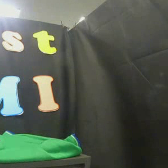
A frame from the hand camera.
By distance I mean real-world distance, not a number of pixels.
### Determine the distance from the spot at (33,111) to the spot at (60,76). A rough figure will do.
39 centimeters

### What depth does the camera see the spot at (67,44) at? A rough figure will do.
160 centimeters

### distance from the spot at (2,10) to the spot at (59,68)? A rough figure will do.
192 centimeters

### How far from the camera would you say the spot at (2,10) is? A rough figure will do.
254 centimeters

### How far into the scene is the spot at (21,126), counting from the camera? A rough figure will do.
111 centimeters

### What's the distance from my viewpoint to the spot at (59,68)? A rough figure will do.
144 centimeters

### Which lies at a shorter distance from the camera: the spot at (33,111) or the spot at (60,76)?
the spot at (33,111)

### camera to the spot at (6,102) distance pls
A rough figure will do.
111 centimeters

